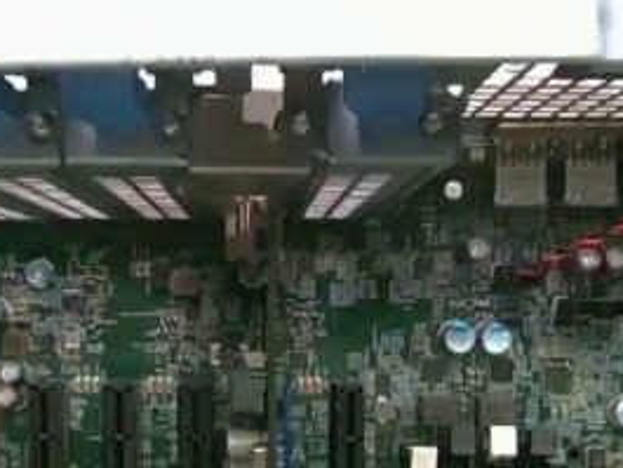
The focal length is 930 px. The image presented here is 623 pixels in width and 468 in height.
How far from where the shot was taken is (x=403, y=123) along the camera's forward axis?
0.145 m

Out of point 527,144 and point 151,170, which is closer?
point 151,170

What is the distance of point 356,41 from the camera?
0.351 feet

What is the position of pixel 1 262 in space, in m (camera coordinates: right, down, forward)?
(-0.086, 0.008, 0.250)

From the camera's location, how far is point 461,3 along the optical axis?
10.8cm

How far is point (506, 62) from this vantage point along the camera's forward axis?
11.0 cm

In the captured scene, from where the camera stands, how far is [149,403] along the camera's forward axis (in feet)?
0.815

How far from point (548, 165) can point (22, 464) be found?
0.161 meters

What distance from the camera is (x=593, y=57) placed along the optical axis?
0.109 m

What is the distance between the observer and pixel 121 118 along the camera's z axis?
0.138 metres

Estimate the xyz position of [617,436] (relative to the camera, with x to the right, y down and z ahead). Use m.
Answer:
(0.083, 0.055, 0.255)

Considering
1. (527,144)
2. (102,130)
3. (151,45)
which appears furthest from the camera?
(527,144)

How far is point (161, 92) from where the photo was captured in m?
0.145

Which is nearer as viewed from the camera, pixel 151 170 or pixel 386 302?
pixel 151 170

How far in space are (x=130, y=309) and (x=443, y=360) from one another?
0.284 feet

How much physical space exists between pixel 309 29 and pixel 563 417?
0.588 ft

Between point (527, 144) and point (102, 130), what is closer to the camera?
point (102, 130)

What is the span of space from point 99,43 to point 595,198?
0.170 m

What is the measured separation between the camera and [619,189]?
24.9cm

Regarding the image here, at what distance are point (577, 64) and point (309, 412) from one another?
0.514ft

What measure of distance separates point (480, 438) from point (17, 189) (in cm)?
13.8

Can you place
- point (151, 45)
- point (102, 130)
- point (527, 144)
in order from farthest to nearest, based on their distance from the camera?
1. point (527, 144)
2. point (102, 130)
3. point (151, 45)

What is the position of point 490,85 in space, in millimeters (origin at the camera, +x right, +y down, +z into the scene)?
(35, -29, 194)
